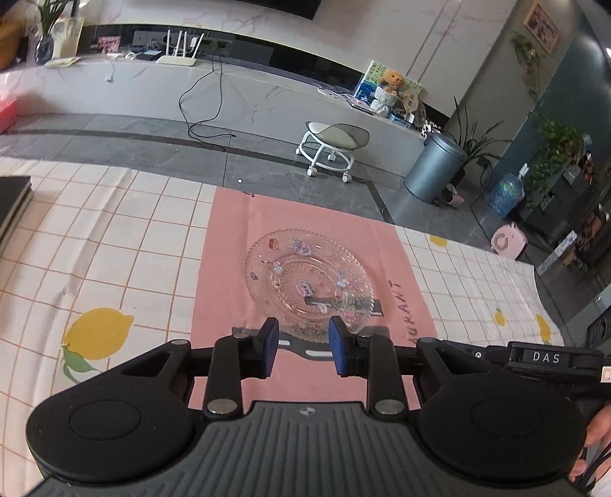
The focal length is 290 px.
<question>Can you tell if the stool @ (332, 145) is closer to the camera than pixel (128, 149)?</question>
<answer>nope</answer>
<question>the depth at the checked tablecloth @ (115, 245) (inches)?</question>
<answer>10.1</answer>
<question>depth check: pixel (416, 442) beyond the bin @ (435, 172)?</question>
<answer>nope</answer>
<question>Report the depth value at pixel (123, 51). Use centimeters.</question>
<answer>102.0</answer>
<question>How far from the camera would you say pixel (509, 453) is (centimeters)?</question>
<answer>3.5</answer>
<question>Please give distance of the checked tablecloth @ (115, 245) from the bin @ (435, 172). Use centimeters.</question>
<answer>165.3</answer>
